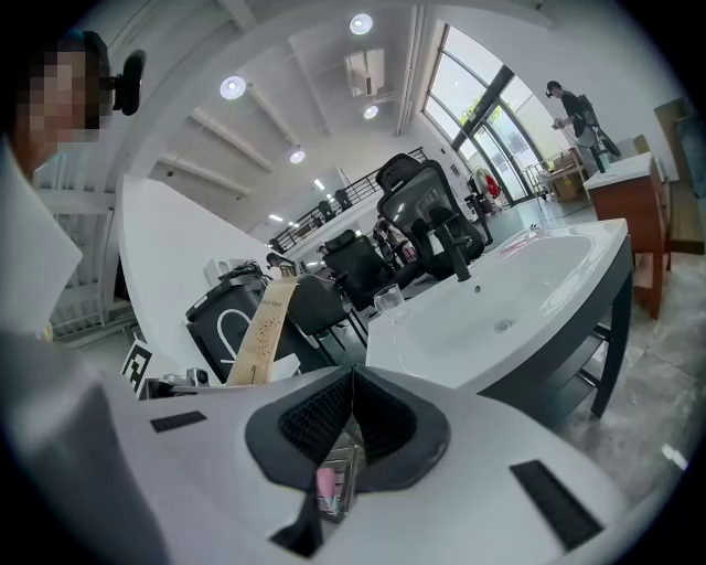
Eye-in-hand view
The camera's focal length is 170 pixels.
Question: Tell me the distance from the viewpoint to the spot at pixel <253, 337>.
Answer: Approx. 6.3 inches

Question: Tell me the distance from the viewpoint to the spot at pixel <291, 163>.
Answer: Approx. 190.0 inches

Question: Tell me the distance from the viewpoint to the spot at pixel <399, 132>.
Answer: Approx. 183.9 inches

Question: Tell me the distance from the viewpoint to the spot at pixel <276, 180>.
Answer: Approx. 193.2 inches

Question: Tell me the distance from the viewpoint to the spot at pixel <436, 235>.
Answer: Approx. 18.2 inches

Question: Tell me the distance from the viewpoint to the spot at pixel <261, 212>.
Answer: Approx. 201.9 inches

